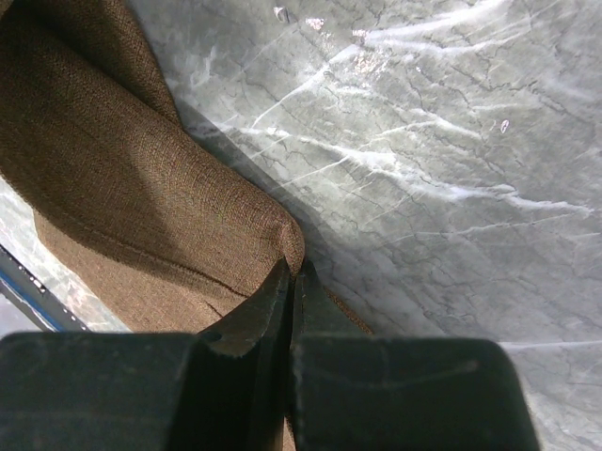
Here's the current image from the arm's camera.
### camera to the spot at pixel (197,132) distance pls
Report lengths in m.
Approximately 0.143 m.

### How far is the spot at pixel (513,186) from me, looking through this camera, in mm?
Approximately 97 mm.

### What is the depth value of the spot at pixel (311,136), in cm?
Approximately 11.9 cm.

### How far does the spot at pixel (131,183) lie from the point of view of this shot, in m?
Approximately 0.157 m.

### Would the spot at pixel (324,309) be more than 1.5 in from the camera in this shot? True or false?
True.

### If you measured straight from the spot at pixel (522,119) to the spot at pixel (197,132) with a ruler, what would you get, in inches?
Approximately 4.3 in.

